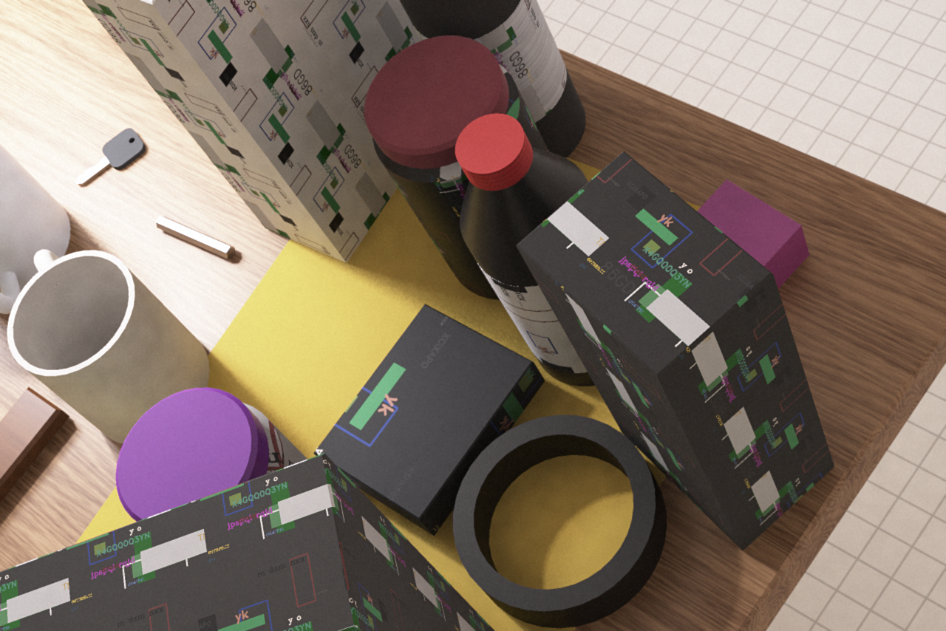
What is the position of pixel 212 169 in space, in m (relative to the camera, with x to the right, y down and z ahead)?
(-0.152, -0.085, 0.936)

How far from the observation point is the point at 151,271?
0.913m

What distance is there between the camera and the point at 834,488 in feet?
2.368

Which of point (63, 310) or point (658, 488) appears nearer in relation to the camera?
point (658, 488)

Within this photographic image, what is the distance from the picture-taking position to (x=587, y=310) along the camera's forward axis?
0.598m

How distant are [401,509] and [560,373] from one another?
0.102 meters

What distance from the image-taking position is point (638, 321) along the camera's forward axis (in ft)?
1.930

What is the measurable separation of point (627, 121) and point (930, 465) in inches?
36.69

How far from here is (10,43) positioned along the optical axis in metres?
1.047

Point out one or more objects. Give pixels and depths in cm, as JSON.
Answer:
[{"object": "mug", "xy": [84, 323], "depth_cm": 86.2}]

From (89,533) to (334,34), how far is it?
0.289 m

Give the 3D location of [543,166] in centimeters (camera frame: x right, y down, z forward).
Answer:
(3.0, -6.3, 67.9)

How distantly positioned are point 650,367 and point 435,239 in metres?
0.234

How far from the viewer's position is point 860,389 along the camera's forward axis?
2.430 ft

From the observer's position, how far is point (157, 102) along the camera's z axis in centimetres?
97.8

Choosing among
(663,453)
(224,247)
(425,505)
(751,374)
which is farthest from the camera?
(224,247)

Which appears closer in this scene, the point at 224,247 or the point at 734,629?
the point at 734,629

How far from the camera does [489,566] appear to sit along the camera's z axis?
0.730 m
